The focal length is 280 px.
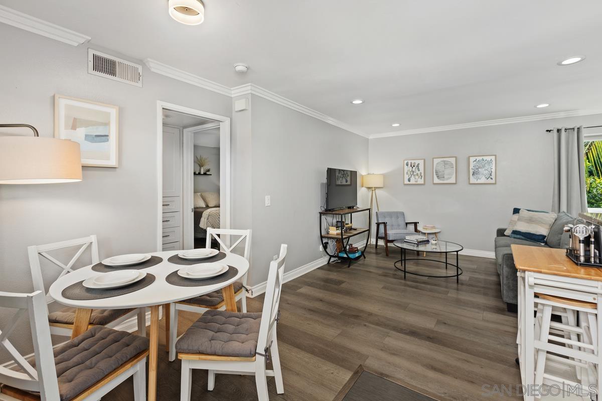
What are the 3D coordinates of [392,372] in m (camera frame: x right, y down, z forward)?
(0.64, 1.21, 1.98)

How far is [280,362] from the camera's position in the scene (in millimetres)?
2117

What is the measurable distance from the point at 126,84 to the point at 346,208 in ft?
12.0

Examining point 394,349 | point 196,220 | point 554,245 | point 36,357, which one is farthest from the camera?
point 196,220

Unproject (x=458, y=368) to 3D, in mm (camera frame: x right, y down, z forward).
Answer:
(1125, 1201, 2018)

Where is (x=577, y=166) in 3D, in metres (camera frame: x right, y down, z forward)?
(4.05, -0.50, 4.14)

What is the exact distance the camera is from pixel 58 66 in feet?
6.94

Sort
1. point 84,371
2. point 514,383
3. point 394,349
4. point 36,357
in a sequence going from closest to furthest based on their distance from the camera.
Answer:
point 36,357
point 84,371
point 514,383
point 394,349

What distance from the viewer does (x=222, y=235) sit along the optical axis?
355 centimetres

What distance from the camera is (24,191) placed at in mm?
1960

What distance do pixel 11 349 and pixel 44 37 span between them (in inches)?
85.0

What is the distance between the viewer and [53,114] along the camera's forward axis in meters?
2.08

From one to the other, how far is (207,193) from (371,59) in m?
4.38

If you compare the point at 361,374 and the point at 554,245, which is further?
the point at 554,245

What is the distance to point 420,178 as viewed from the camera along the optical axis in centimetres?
563

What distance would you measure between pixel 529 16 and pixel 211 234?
3.06 metres

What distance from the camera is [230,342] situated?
150 cm

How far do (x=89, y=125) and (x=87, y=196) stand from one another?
57 centimetres

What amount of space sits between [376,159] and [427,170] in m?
1.09

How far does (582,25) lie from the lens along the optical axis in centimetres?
205

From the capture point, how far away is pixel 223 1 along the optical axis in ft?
5.85

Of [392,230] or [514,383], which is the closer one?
[514,383]

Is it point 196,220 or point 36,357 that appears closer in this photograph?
point 36,357
